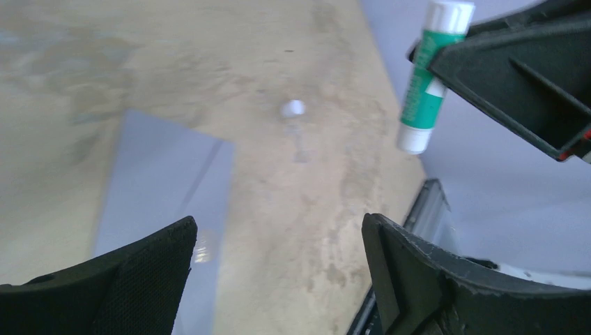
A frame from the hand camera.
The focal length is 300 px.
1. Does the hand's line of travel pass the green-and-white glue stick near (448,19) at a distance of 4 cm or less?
No
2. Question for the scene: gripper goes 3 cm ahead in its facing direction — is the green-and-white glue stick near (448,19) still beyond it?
Yes
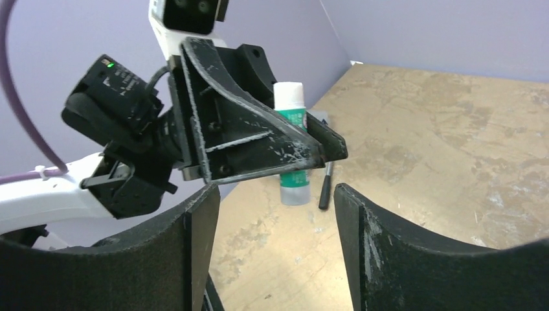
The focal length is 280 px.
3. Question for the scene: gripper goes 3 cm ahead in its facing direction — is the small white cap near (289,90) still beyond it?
Yes
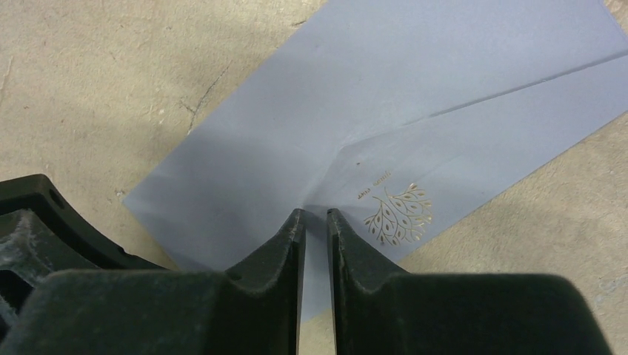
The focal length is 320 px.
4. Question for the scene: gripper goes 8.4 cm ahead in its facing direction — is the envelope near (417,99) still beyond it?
No
